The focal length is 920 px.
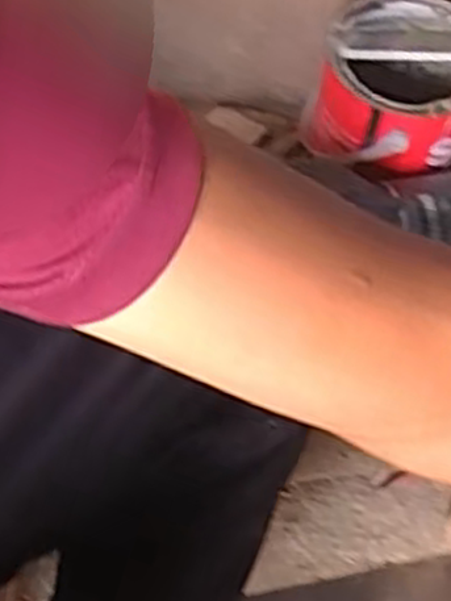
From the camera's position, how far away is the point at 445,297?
11.04 inches

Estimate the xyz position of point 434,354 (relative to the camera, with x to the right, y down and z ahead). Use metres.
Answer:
(0.063, 0.017, 0.280)

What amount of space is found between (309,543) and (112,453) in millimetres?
310

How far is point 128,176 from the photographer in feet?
0.799

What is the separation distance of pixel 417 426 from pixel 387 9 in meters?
0.726

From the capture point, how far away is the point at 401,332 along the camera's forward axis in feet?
0.905

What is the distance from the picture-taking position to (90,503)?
53.5 centimetres

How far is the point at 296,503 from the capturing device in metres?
0.811

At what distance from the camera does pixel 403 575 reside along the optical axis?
1.829ft

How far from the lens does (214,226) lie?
25.7cm

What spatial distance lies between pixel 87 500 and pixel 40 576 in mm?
301

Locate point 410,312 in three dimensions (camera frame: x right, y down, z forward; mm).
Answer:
(54, 4, 276)

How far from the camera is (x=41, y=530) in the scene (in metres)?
0.518

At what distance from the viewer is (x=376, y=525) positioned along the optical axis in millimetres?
800

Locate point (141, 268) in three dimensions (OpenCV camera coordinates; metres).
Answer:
(-0.022, -0.008, 0.251)
